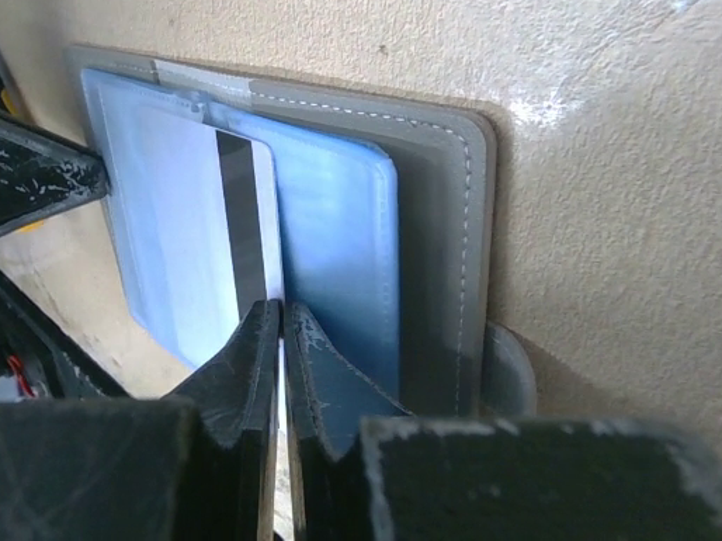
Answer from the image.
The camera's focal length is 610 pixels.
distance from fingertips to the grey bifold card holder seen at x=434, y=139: 6 cm
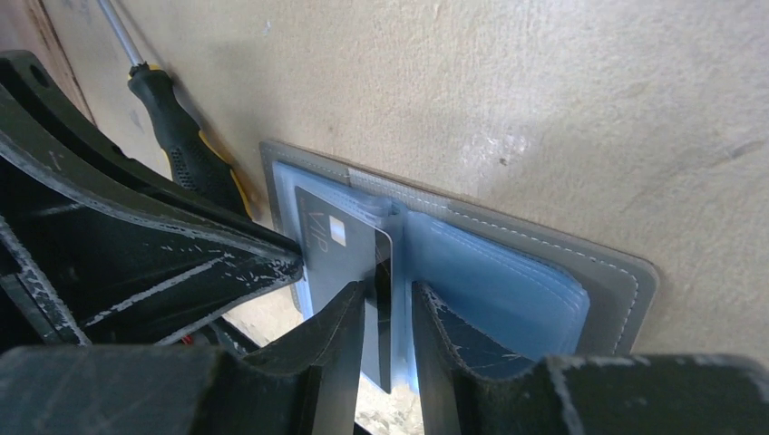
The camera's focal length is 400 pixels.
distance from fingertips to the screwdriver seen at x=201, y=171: 12 cm
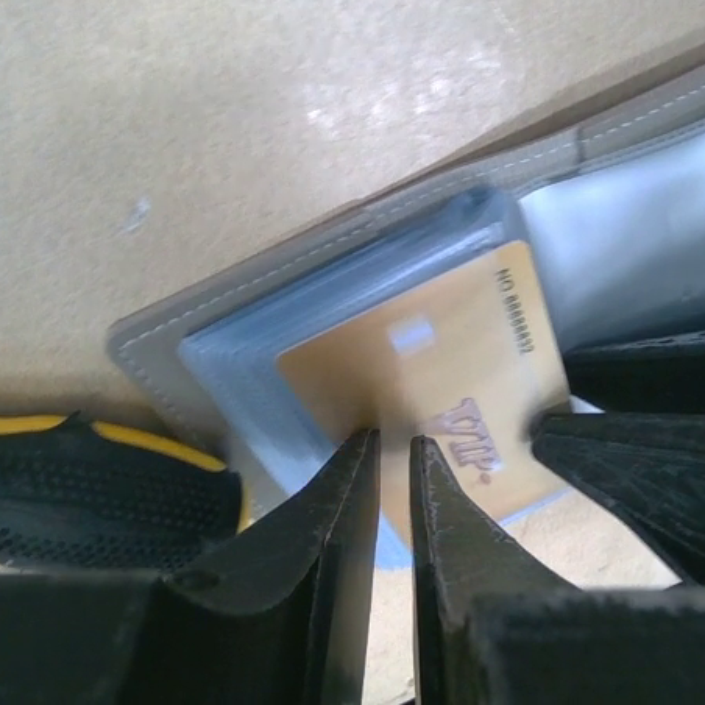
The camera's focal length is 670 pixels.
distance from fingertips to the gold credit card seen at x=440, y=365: 2 cm
